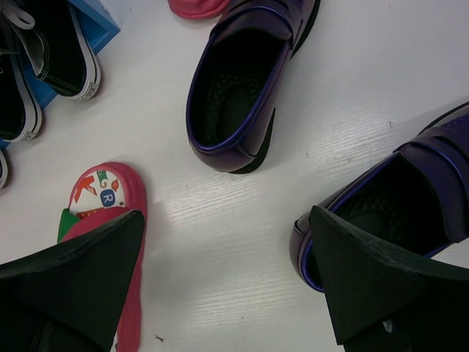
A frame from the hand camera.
Q1. Suppose the dark purple loafer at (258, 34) leans over sideways onto the pink flip-flop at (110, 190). Which side of the dark purple loafer should be propped, right or left, camera's view?
A1. left

Q2. If I draw an arrow from the pink flip-flop to the gripper, does it point left or right?
A2. right

